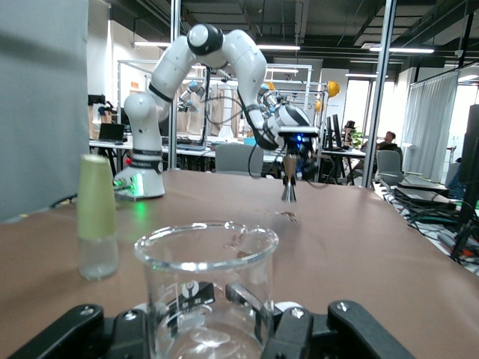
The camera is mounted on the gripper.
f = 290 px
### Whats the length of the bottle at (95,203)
24.3 cm

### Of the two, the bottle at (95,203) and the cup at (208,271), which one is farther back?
the bottle

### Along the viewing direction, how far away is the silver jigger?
81.9 cm

